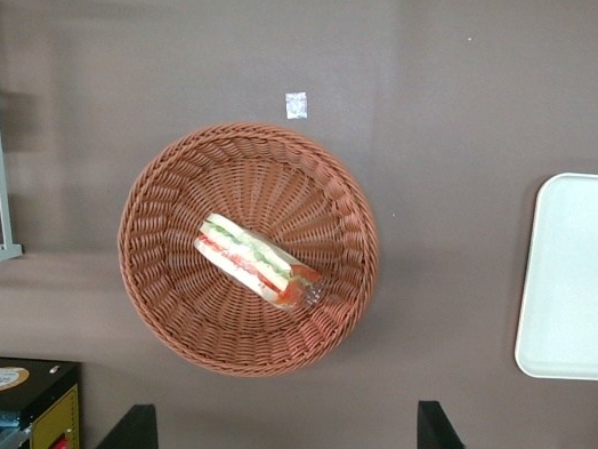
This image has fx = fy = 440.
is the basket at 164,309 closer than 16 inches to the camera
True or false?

false

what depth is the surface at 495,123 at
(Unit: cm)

53.0 centimetres

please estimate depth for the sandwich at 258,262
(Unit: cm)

46.7 centimetres

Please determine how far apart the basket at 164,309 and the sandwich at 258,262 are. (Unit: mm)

152 millimetres

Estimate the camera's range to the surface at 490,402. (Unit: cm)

56.9 centimetres

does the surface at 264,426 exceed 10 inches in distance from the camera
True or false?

true

